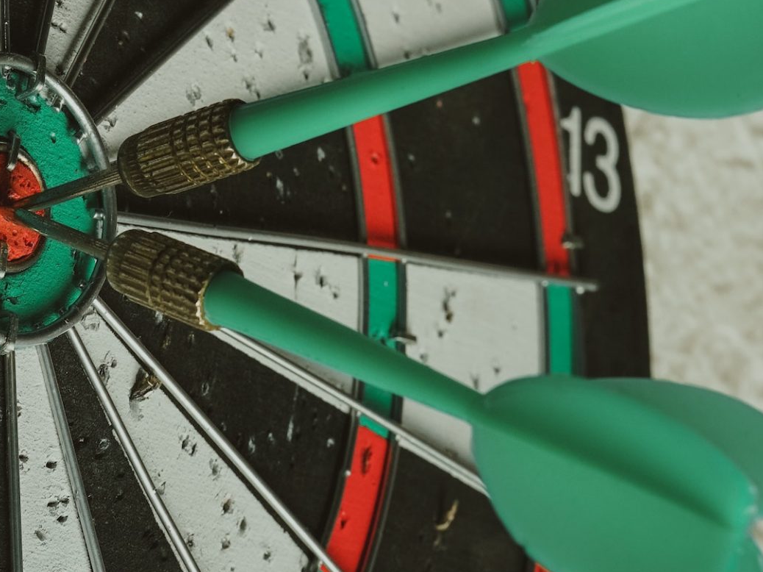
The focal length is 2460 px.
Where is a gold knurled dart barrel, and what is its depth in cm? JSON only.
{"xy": [181, 152], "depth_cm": 28.4}
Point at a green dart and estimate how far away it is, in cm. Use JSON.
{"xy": [598, 26], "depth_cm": 26.5}
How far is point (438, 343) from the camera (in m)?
0.361
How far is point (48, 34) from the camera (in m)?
0.310
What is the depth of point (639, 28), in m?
0.265
